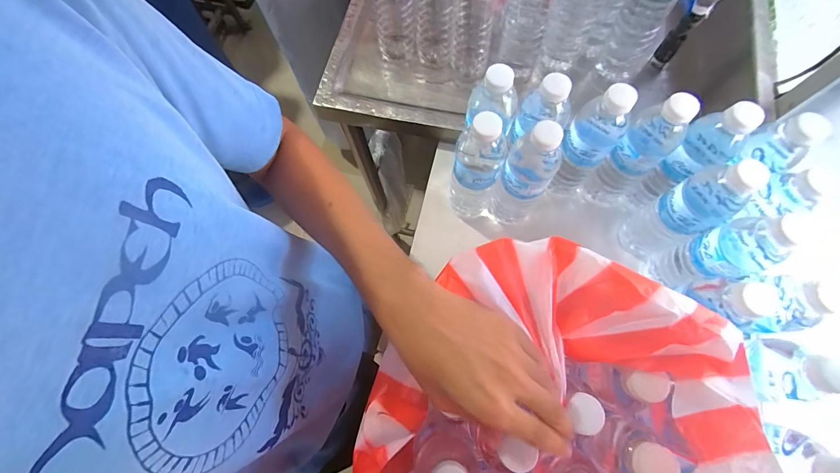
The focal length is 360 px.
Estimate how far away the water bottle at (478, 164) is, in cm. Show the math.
Endpoints: (496, 113), (456, 213)
Actual size: about 14.3 cm
Apparent size = sqrt((496 - 456)^2 + (213 - 113)^2) = 108 px
Distance = focal length * actual size / apparent size = 360 * 14.3 / 108 = 47.7 cm
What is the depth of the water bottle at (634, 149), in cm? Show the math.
Endpoints: (693, 95), (587, 201)
Actual size: about 19.6 cm
Apparent size = sqrt((693 - 587)^2 + (201 - 95)^2) = 150 px
Distance = focal length * actual size / apparent size = 360 * 19.6 / 150 = 47.0 cm
